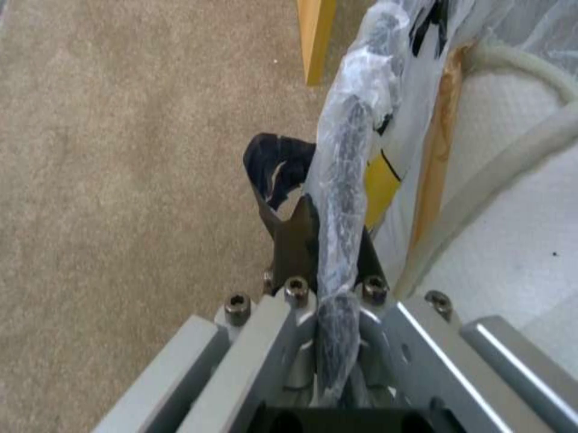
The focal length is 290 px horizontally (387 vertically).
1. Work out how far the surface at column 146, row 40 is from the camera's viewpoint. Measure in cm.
59.0 centimeters.
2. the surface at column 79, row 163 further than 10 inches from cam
Yes.
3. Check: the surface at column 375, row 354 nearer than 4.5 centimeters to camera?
No.
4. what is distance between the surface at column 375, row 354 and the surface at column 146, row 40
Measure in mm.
659 millimeters.
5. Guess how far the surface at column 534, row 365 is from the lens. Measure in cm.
6.8 centimeters.
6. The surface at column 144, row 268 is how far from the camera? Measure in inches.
16.8 inches.
